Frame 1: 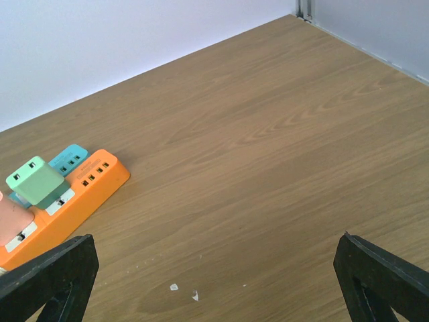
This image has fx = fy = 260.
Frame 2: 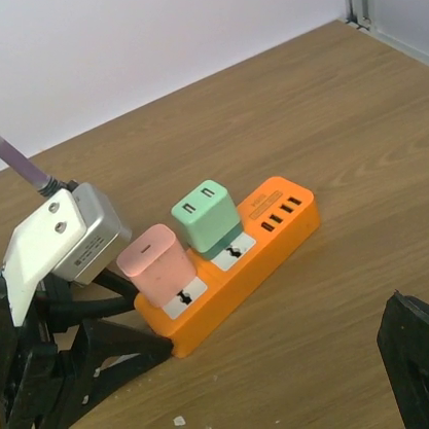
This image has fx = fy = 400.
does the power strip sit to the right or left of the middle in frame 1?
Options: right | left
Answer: left
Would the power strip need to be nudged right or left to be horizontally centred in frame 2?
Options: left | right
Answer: left
